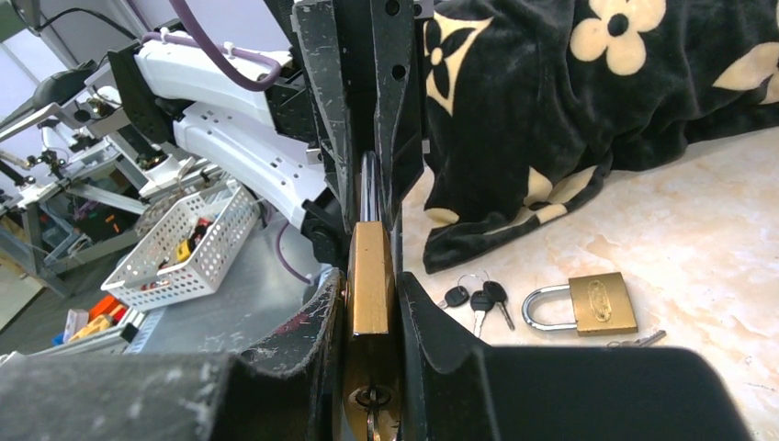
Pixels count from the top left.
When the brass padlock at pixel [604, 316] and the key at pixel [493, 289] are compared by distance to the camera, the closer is the brass padlock.
